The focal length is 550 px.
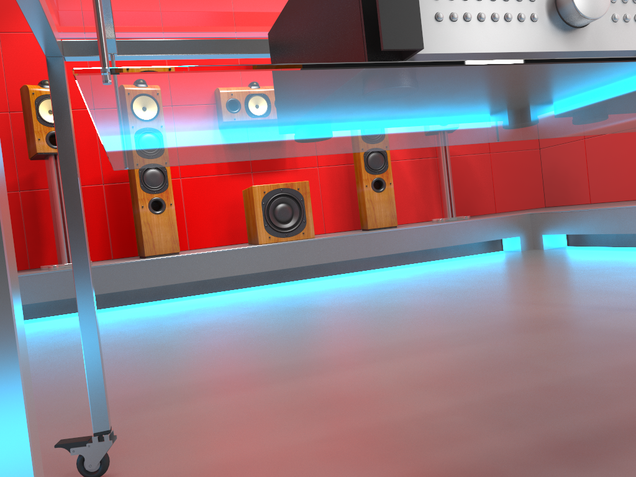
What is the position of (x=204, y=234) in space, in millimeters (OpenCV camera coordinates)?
(-791, -28, 3841)

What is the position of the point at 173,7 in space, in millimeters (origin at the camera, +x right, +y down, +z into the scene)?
(-205, -328, 784)

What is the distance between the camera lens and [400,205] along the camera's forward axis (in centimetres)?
430

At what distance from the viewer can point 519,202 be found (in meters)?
4.63

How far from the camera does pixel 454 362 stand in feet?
4.18

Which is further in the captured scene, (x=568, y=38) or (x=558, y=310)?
(x=558, y=310)

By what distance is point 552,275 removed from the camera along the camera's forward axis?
96.8 inches

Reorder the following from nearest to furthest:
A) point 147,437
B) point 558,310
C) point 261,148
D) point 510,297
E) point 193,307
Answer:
point 261,148 < point 147,437 < point 558,310 < point 510,297 < point 193,307

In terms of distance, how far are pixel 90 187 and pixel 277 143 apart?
10.5ft

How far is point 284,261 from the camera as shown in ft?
10.5

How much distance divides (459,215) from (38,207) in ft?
10.1

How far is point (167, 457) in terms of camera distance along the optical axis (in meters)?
0.91

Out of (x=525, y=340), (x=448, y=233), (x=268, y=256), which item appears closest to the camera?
(x=525, y=340)

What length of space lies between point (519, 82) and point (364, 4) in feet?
0.57

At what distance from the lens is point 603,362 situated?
3.78ft

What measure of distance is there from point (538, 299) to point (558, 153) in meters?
2.97

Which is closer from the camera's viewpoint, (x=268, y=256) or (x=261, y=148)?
(x=261, y=148)

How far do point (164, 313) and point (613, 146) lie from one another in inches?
131

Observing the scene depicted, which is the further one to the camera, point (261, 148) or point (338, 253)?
point (338, 253)

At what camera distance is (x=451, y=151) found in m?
4.44

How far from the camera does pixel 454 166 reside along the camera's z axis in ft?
14.6

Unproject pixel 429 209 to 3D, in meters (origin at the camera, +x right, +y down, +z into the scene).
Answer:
(0.89, -0.23, 4.37)

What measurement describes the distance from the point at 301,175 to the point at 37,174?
5.76 feet
